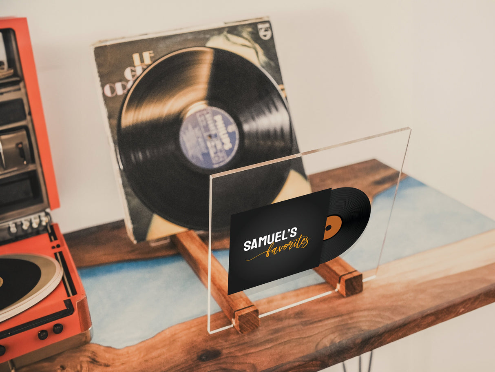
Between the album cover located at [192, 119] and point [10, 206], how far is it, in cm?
31.3 cm.

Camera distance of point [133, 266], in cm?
119.6 cm.

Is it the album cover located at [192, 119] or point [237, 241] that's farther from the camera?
The album cover located at [192, 119].

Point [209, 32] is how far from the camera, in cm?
116.8 cm.

